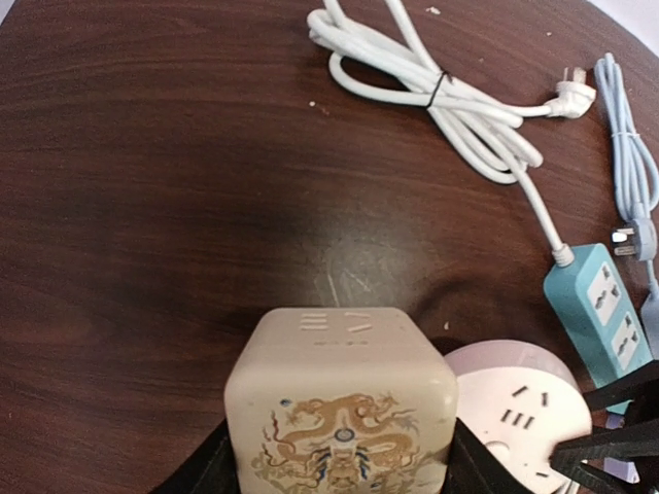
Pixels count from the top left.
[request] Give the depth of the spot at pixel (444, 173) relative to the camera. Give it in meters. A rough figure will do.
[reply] 0.20 m
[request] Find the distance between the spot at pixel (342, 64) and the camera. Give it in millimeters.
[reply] 197 mm
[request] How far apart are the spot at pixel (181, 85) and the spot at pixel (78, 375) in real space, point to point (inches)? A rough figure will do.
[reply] 7 in
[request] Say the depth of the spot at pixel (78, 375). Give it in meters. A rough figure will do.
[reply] 0.15 m
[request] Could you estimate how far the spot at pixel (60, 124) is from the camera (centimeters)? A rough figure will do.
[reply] 16 cm
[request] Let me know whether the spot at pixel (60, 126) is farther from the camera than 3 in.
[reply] Yes
